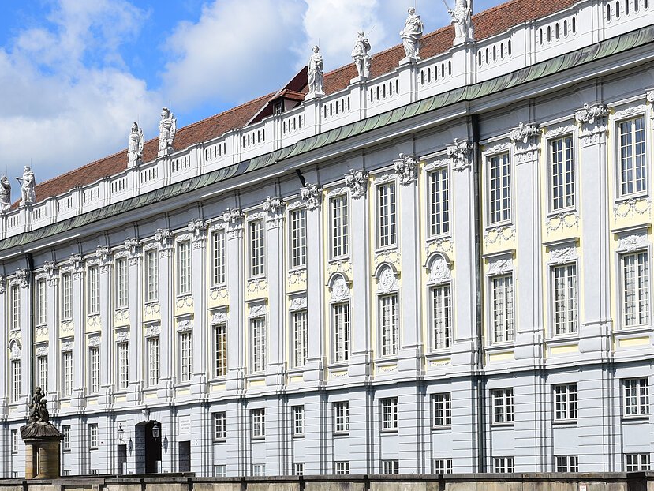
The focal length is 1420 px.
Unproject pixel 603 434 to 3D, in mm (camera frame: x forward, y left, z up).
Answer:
(42158, -8271, -5644)

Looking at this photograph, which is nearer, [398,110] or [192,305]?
[398,110]

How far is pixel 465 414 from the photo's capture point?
155 ft

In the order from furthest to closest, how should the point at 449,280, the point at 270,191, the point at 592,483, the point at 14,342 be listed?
the point at 14,342, the point at 270,191, the point at 449,280, the point at 592,483

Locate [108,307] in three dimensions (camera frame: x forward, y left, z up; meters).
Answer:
(68.60, 10.53, -2.99)

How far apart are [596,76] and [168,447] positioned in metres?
28.9

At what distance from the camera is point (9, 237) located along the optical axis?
7835 cm

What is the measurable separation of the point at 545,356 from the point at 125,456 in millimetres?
27848

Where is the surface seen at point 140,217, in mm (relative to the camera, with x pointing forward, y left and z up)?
(65906, 8620, 1296)

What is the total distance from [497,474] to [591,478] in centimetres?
292

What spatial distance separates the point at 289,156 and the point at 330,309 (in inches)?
249

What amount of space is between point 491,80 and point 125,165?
106 ft

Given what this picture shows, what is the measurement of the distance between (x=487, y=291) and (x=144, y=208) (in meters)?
22.7

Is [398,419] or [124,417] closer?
[398,419]

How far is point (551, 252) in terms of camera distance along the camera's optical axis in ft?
148

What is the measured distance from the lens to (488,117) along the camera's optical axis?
156ft

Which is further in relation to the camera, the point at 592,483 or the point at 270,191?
the point at 270,191

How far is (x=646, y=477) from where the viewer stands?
29.1m

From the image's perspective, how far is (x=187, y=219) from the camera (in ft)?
208

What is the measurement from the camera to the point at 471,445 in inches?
1843

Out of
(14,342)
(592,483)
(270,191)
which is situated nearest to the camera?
(592,483)

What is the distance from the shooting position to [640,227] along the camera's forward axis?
4212 centimetres

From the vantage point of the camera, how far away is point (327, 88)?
202 feet
